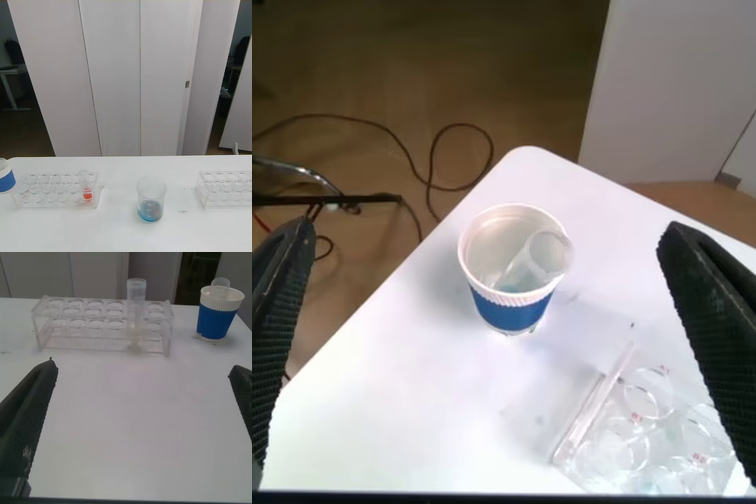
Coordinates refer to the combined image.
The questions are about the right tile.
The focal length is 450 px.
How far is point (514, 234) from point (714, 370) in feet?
0.80

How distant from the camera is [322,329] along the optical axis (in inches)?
46.02

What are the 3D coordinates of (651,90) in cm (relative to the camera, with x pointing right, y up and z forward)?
(34.3, 38.2, 111.7)

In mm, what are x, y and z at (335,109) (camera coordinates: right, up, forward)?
(-646, 545, 1660)

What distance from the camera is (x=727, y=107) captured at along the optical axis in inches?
46.14

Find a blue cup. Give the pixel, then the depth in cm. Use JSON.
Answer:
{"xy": [517, 273], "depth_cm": 33.6}

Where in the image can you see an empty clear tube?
(548, 256)

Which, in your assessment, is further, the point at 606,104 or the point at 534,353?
the point at 606,104

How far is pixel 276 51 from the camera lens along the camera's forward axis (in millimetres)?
1865

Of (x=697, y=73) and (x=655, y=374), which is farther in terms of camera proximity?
(x=697, y=73)

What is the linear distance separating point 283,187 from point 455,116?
0.65m

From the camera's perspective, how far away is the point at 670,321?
15.41 inches

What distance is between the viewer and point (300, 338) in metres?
1.16

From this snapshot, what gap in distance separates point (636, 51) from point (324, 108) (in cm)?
117.6

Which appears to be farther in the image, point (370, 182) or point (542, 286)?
point (370, 182)

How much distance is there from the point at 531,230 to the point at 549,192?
135 millimetres

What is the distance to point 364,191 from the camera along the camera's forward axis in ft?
4.74

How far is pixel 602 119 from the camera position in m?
1.19

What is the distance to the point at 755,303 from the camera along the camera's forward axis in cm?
9.7
